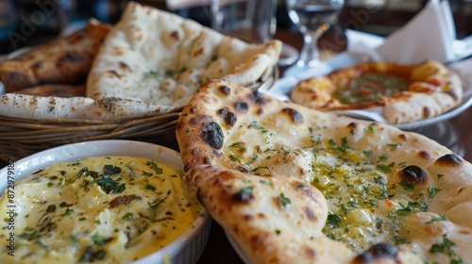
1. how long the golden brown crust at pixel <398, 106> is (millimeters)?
About 180 mm.
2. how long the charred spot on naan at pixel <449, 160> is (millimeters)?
About 22 mm.
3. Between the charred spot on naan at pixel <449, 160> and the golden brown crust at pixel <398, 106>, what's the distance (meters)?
About 0.145 m.
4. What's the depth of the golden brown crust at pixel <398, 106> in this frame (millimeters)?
About 665 mm.
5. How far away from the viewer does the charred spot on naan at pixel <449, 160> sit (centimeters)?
About 52.8 cm.
